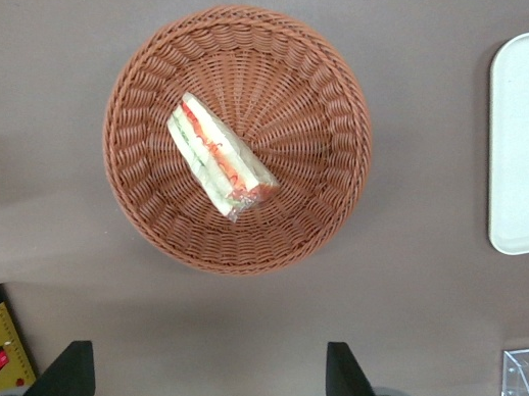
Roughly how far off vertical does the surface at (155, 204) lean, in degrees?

31

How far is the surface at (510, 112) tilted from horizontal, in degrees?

1

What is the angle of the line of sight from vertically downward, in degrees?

16

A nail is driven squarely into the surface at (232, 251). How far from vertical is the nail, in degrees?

56

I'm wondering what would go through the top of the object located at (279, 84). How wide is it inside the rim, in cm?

27.2

